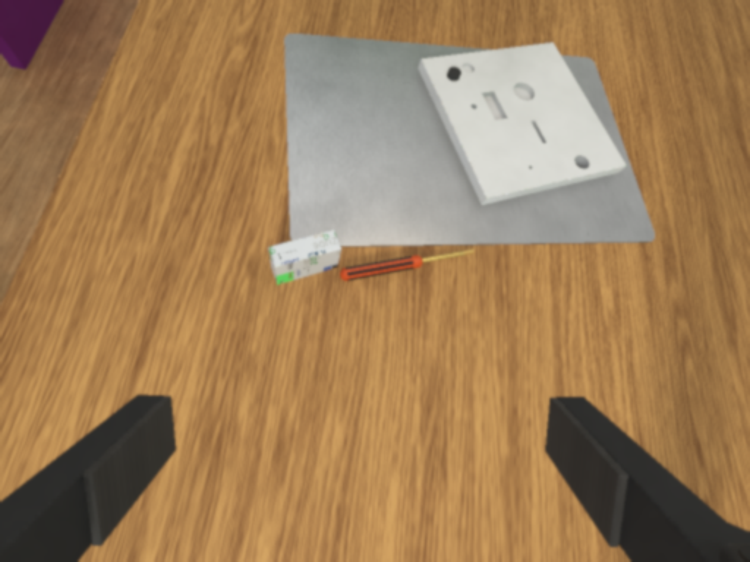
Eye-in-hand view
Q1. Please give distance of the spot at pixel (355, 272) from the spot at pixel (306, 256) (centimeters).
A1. 5 centimeters.

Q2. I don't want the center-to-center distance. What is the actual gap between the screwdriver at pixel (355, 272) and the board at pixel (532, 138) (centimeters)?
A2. 5 centimeters.

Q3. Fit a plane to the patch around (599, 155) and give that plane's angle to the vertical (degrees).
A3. 90°.

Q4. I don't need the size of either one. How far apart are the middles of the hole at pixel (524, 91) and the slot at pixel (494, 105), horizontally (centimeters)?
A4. 5 centimeters.

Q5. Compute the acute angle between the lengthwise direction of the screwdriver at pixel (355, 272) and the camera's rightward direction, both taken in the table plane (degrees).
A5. 15°.

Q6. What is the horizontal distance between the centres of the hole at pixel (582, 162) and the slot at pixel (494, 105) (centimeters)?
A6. 11 centimeters.

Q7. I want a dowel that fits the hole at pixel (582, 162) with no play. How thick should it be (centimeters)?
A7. 2 centimeters.

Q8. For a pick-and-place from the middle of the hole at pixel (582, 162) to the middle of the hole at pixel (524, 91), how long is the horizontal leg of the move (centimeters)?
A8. 10 centimeters.

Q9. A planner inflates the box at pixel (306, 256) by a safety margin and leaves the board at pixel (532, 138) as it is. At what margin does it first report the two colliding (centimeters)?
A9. 16 centimeters.

